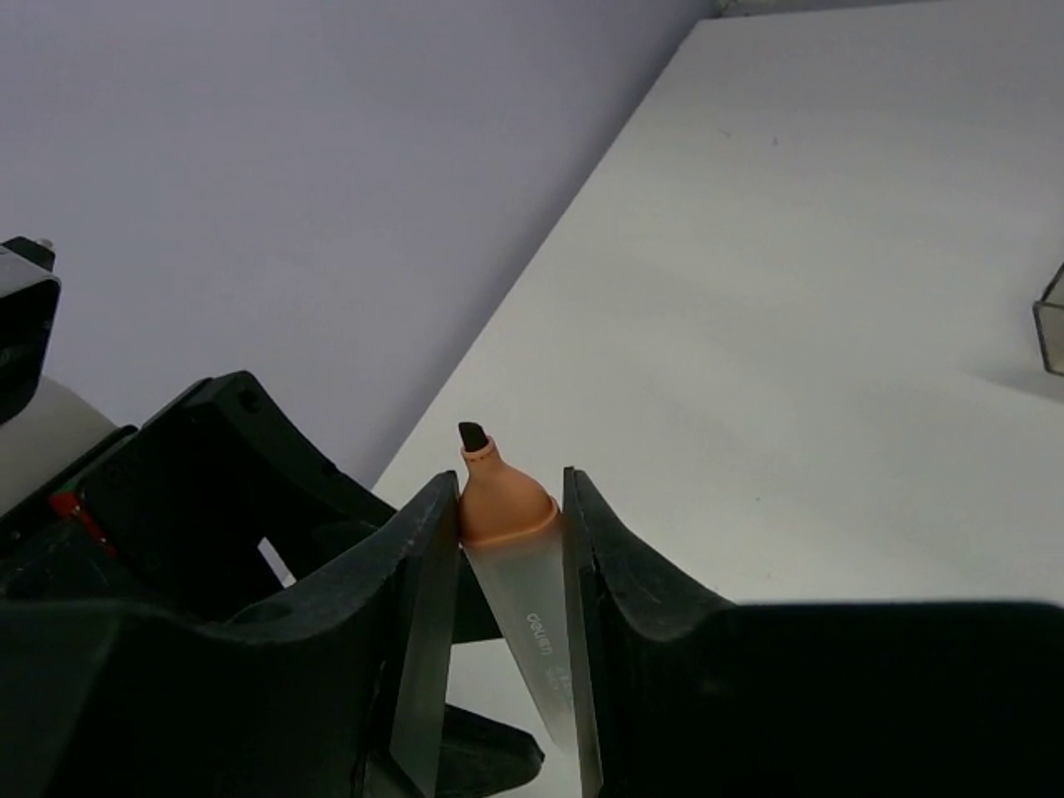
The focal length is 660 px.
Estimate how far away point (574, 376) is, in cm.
52.9
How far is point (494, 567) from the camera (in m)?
0.141
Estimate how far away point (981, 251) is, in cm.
37.2
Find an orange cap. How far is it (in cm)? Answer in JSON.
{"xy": [504, 506], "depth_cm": 13.7}
